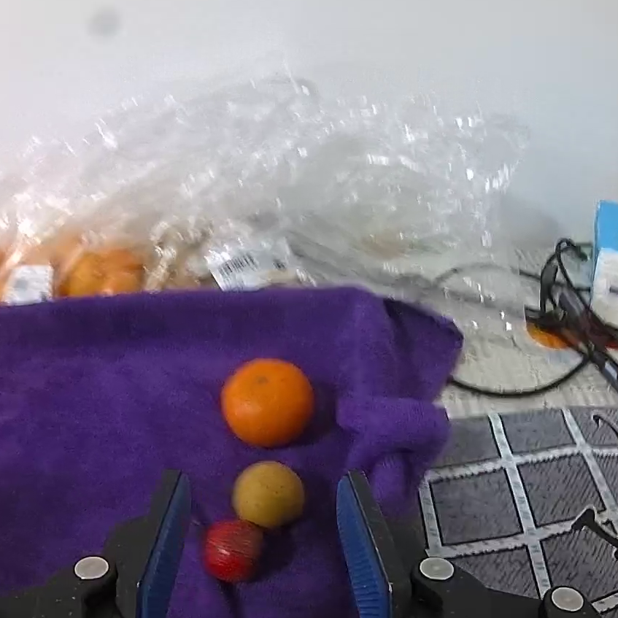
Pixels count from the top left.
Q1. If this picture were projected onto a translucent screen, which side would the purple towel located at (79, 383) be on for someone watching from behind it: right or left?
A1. Right

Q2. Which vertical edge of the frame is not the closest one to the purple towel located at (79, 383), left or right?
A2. Right

